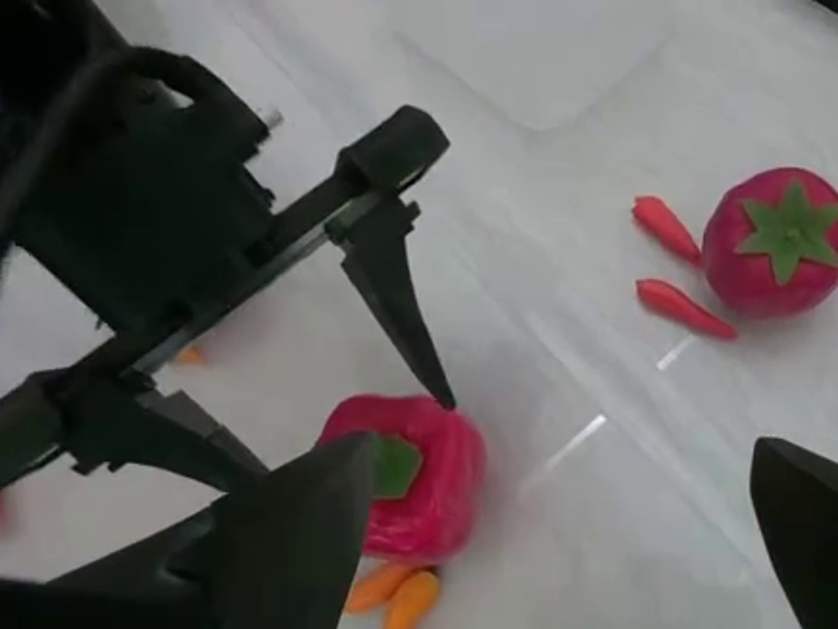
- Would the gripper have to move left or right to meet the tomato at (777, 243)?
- right
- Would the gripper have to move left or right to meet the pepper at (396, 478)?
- left
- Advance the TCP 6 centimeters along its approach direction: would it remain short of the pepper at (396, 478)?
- yep
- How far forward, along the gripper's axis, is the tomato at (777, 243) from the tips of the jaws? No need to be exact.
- 17 centimeters
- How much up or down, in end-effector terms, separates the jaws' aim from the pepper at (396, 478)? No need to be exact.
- down by 8 centimeters
